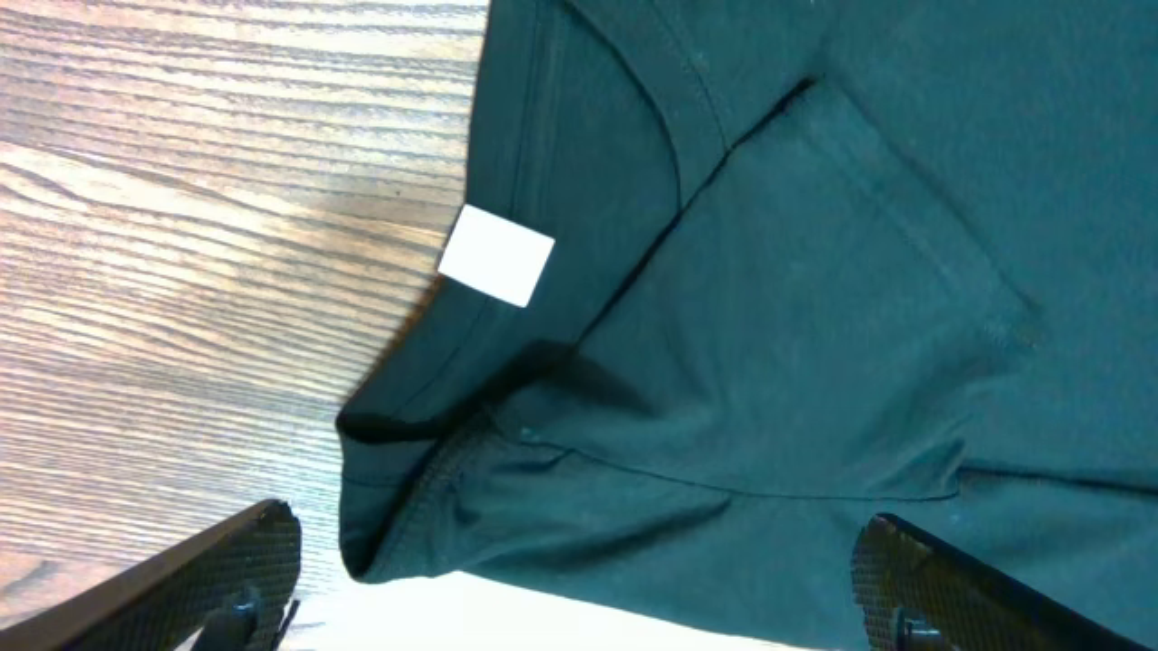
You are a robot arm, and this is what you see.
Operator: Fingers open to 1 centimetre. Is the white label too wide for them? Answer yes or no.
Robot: yes
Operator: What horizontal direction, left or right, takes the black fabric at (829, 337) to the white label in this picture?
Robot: left
